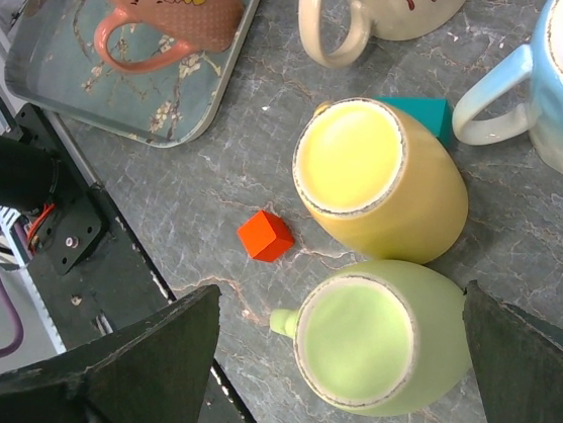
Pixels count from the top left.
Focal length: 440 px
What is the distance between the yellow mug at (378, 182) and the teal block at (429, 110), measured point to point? 10.2 cm
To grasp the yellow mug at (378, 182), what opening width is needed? 6.7 cm
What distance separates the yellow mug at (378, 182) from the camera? 19.0 cm
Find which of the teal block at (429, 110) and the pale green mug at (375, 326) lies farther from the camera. the teal block
